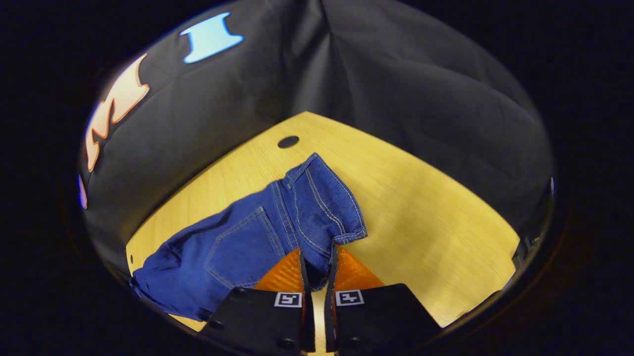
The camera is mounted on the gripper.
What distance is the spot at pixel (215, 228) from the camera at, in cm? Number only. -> 19.3
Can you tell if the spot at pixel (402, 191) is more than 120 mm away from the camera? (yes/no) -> yes
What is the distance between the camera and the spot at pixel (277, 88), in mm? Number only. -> 389
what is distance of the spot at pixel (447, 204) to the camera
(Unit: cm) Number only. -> 17.0
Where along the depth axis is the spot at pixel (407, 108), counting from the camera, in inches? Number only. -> 19.3
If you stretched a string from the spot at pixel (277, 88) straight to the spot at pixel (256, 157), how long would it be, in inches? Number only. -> 10.3
